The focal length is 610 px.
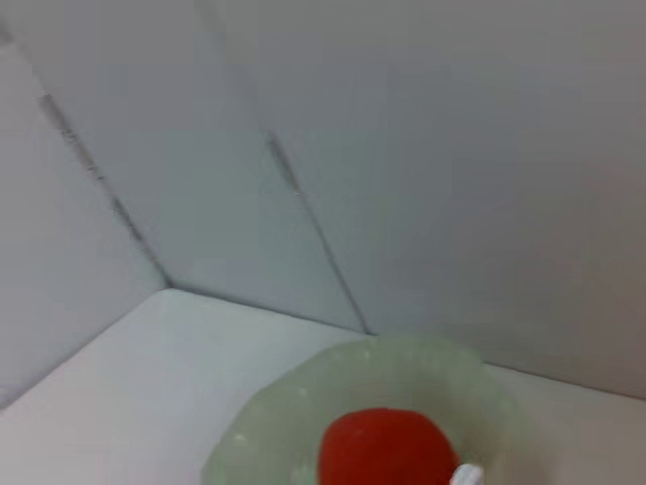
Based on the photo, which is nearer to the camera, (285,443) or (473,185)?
(473,185)

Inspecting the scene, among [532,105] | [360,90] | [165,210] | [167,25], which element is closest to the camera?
[532,105]

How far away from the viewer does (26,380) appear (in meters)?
0.76

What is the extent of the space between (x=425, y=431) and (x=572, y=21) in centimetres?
24.9

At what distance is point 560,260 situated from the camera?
36.6 cm

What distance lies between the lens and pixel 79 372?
2.435ft

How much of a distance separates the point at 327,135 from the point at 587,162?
0.18 m

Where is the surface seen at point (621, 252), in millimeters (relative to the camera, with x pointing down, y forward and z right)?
(4, 337, 159)

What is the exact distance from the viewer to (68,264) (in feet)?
2.54

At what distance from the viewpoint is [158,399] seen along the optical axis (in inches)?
24.56

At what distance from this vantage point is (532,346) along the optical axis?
42.9 centimetres

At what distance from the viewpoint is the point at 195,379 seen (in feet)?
2.06

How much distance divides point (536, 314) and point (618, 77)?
6.96 inches

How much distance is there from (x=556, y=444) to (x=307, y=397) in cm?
17.1

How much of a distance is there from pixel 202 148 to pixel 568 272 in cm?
32.4

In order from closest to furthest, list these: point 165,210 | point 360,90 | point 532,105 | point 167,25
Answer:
1. point 532,105
2. point 360,90
3. point 167,25
4. point 165,210

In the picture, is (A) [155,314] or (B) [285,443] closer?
(B) [285,443]

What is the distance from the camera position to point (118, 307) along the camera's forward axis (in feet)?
2.71

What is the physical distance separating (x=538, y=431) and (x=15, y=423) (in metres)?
0.58

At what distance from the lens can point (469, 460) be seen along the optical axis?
1.312 feet

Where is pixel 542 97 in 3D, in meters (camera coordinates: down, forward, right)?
(-0.073, 0.308, 0.106)

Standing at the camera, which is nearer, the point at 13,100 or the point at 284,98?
the point at 284,98

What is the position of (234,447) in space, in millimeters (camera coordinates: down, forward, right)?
(144, 435, -67)
